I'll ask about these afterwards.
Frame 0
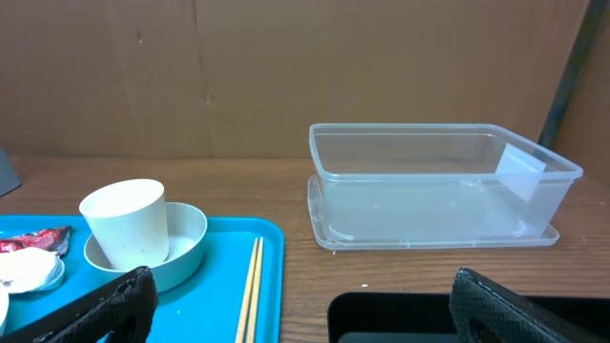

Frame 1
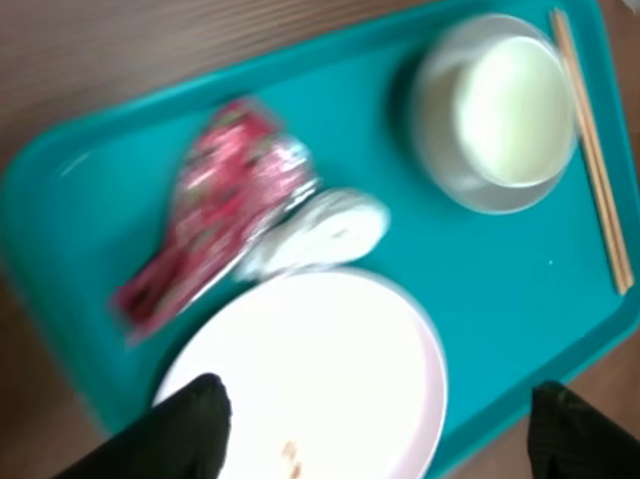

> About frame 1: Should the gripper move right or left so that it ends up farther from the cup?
left
